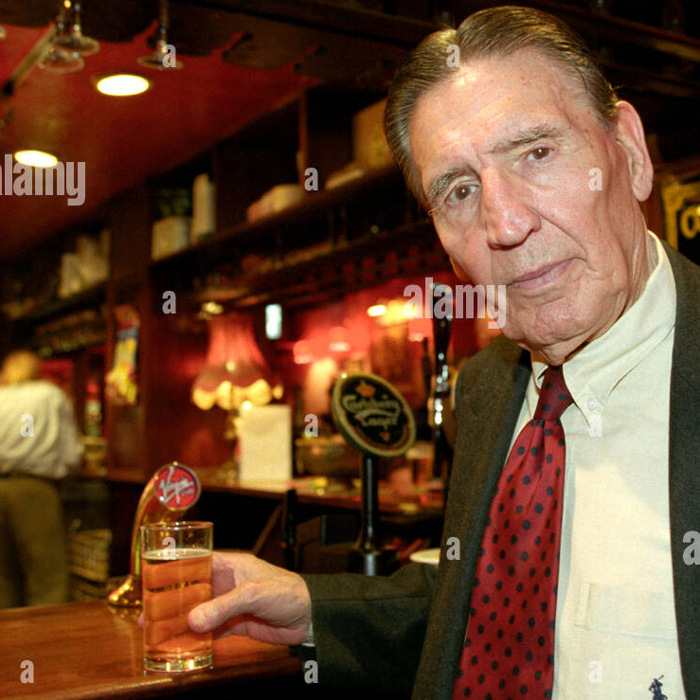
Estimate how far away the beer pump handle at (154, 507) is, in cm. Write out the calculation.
Endpoints: (187, 466), (110, 605)
True span: about 35.2 cm
Span in pixels = sqrt((187 - 110)^2 + (605 - 466)^2) = 159 px
Focal length: about 850 px
Depth = focal length * true span / span in pixels = 850 * 35.2 / 159 = 188.2 cm
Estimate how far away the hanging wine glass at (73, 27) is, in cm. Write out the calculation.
Endpoints: (77, 2), (77, 53)
True span: about 13.4 cm
Span in pixels = 53 - 2 = 51 px
Depth = focal length * true span / span in pixels = 850 * 13.4 / 51 = 223.3 cm
